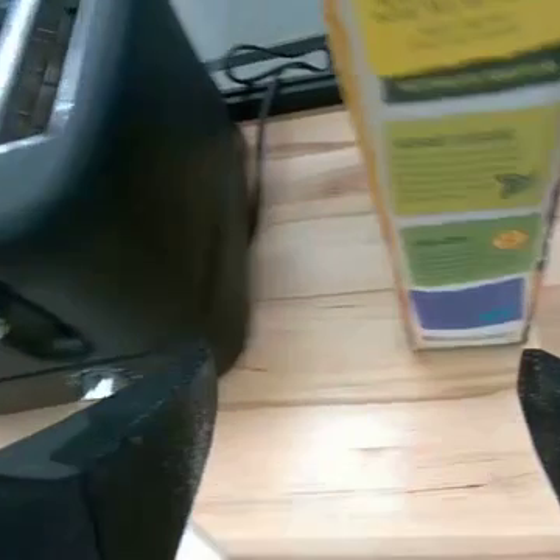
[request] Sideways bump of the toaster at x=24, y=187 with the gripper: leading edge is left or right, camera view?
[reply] Left
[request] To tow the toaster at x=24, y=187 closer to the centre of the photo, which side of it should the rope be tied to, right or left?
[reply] Right
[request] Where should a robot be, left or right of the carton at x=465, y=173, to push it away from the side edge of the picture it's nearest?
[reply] Right
